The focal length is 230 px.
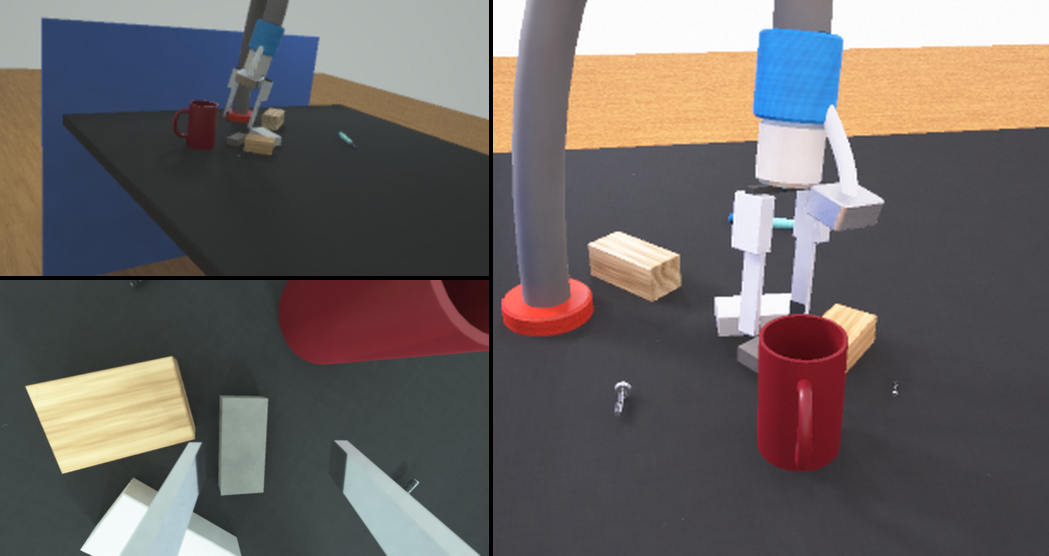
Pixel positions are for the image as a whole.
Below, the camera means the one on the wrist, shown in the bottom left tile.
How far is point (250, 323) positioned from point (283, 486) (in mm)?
118

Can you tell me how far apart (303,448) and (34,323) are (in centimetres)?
18.2

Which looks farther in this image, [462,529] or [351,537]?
[462,529]

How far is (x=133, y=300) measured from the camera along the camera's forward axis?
0.446 feet

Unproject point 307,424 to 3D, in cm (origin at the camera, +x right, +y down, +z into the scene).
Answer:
(4.7, 0.5, 17.2)

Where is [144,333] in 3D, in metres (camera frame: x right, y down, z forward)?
(-0.060, -0.051, 0.140)

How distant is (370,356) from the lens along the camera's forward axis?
10.8cm

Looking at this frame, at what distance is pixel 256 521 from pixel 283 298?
157mm

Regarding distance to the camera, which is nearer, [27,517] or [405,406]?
[27,517]

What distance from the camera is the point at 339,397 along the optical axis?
0.173 metres

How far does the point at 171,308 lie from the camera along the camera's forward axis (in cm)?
14.0

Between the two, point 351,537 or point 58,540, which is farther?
point 351,537

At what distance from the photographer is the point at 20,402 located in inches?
5.26

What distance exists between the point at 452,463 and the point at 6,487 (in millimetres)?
332

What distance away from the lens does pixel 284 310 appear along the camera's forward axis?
143 millimetres

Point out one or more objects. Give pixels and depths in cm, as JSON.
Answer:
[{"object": "block", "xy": [242, 444], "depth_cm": 14.7}, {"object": "box", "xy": [131, 513], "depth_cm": 13.5}]

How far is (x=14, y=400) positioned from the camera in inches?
5.23

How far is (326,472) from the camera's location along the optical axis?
0.598 feet
